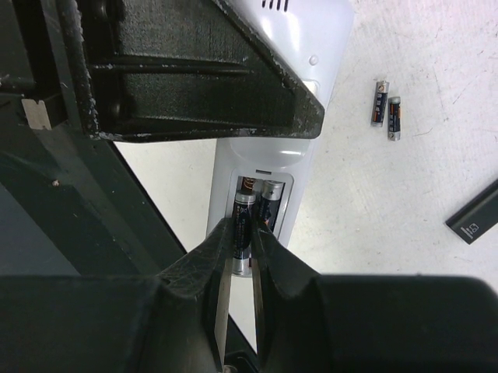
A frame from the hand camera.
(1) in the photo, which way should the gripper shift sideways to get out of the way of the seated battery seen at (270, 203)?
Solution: left
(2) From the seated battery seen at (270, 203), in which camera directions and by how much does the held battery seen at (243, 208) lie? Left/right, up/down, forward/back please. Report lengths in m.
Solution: 0.012 metres to the left, 0.002 metres down, 0.001 metres back
